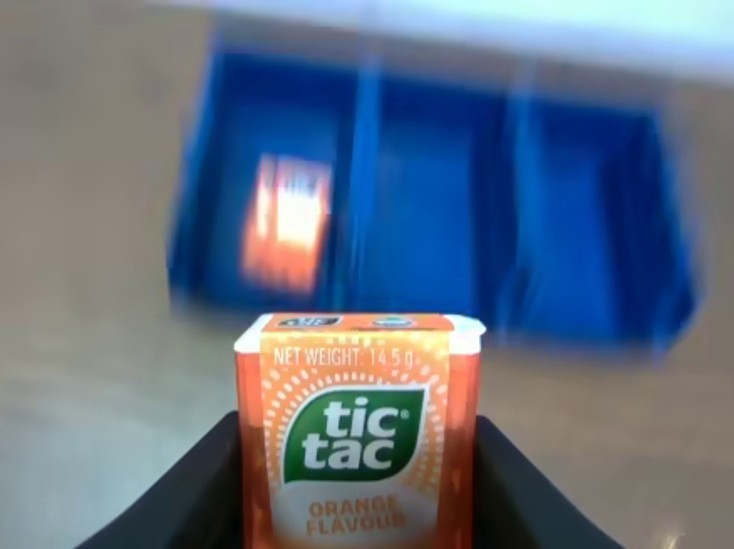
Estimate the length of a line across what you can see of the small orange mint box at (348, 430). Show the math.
Real span ≈ 3.4 cm
Opposite edges: (242, 430), (473, 430)
Span in pixels = 473 − 242 = 231 px
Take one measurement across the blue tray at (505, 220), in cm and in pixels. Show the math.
Real span ≈ 29.0 cm
Opposite edges: (184, 173), (681, 236)
Span in pixels = √((681 − 184)² + (236 − 173)²) = 501 px
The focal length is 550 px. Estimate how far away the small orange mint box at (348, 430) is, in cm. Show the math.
Distance = focal length × real span ÷ span in pixels = 550 × 3.4 ÷ 231 = 8.1 cm
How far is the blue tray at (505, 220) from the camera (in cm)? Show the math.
Distance = focal length × real span ÷ span in pixels = 550 × 29.0 ÷ 501 = 31.8 cm
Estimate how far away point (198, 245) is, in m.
0.327
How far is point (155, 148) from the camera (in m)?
0.384
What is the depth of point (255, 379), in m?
0.078
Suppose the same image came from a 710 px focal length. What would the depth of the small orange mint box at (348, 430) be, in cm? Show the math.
Distance = focal length × real span ÷ span in pixels = 710 × 3.4 ÷ 231 = 10.5 cm
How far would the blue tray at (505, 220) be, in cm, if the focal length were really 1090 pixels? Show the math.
Distance = focal length × real span ÷ span in pixels = 1090 × 29.0 ÷ 501 = 63.1 cm
